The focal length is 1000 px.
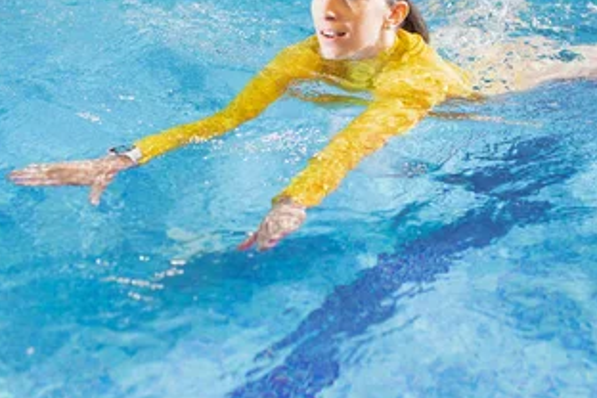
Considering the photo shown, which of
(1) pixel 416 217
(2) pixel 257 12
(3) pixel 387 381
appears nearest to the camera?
(3) pixel 387 381

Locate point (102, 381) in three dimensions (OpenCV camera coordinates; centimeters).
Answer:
(-47, 44, 243)

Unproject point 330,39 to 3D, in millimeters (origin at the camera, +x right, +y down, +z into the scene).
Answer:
(94, -474, 2962)

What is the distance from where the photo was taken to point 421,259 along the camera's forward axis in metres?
2.87

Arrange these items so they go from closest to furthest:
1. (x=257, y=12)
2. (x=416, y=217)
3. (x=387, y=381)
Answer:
(x=387, y=381), (x=416, y=217), (x=257, y=12)

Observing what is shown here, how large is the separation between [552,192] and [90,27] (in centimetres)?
224

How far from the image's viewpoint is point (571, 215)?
3.05 meters

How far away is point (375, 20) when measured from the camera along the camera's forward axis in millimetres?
2988

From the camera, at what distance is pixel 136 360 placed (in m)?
2.49

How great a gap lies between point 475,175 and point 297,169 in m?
0.58

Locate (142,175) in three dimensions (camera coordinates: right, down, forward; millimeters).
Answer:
(-497, -77, 3213)

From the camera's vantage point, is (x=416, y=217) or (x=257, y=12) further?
(x=257, y=12)

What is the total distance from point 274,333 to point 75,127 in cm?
138

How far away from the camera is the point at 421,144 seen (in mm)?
3415

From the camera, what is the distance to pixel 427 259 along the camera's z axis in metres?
2.86

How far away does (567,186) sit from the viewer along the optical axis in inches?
126

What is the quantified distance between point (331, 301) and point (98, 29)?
2189 mm

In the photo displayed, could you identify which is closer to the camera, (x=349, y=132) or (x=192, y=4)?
(x=349, y=132)

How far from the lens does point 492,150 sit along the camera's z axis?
11.2ft

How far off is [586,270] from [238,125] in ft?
3.80

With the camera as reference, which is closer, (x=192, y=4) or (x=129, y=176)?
(x=129, y=176)

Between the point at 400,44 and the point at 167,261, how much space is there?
104 cm

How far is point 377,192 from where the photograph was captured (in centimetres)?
316
